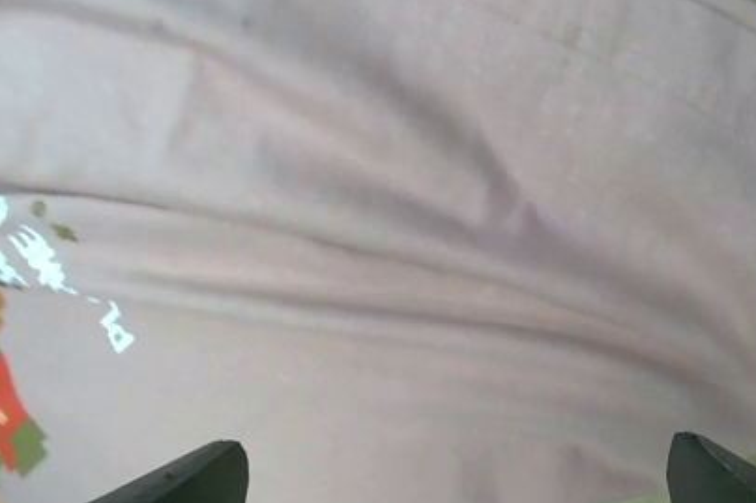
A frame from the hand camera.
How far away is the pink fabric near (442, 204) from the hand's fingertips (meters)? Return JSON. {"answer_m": 0.132}
